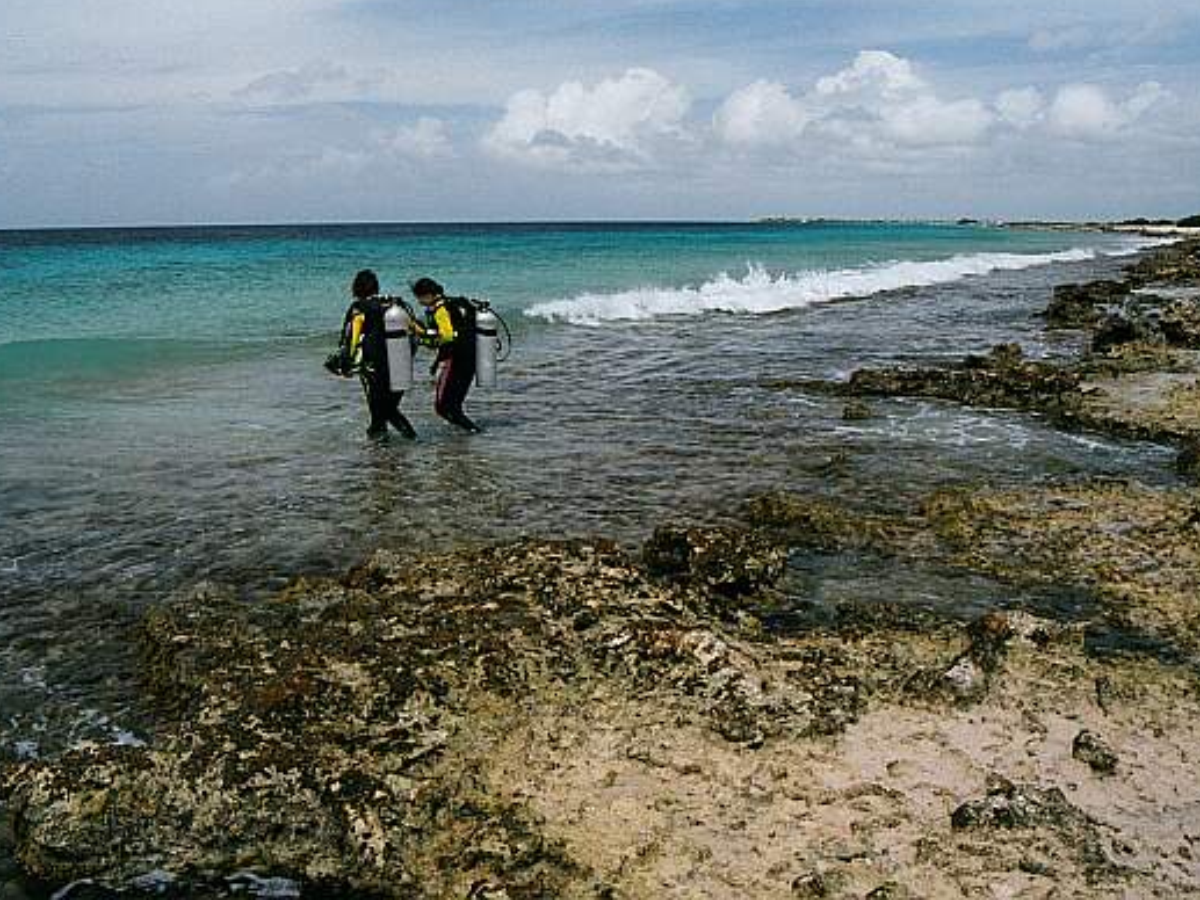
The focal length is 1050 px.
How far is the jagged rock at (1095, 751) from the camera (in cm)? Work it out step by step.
Opposite edges: (1073, 737), (1118, 766)
Actual size ≈ 25.1 cm
Size in pixels = √((1118 − 1073)² + (766 − 737)²) = 54 px
Distance = focal length × actual size / size in pixels = 1050 × 25.1 / 54 = 488.1 cm
